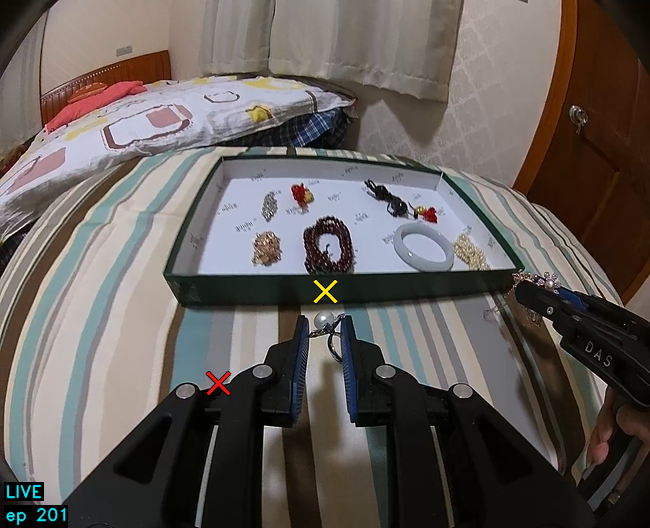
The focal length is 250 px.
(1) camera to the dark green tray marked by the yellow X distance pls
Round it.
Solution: Approximately 18 centimetres
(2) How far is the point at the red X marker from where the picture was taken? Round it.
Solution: Approximately 14 centimetres
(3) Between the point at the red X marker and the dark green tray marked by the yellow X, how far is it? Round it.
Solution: Approximately 10 centimetres
